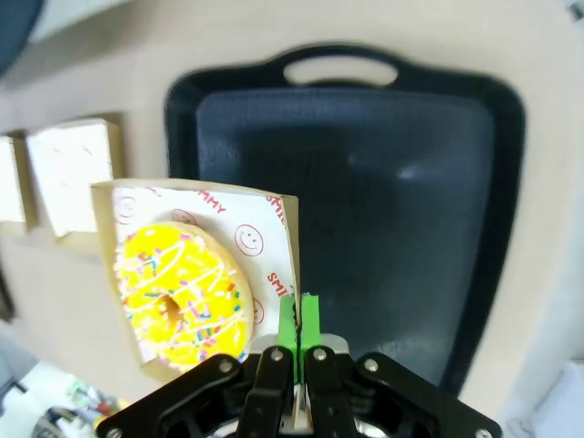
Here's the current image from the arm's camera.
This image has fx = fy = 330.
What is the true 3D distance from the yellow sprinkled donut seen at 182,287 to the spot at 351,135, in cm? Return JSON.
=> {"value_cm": 17}
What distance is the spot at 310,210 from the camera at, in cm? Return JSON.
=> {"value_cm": 28}
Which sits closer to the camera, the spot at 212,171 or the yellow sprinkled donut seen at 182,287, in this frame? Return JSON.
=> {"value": "yellow sprinkled donut seen at 182,287"}
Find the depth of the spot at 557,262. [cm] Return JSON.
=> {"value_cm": 24}
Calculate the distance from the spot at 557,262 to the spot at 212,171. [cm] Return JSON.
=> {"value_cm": 34}
